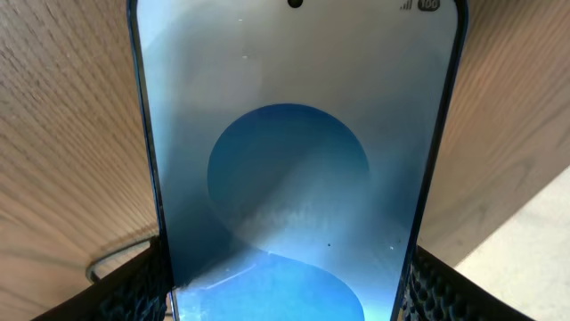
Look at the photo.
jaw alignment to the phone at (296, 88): right 0.1 in; up 2.2 in
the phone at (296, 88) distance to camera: 2.8 in
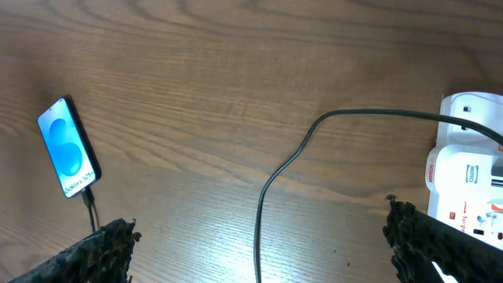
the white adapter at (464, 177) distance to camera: 8.7 in
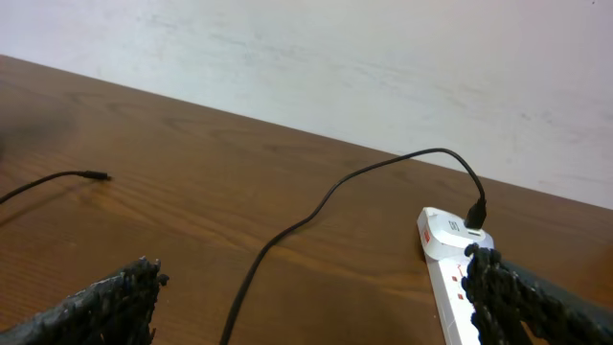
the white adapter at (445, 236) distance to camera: 12.9 in
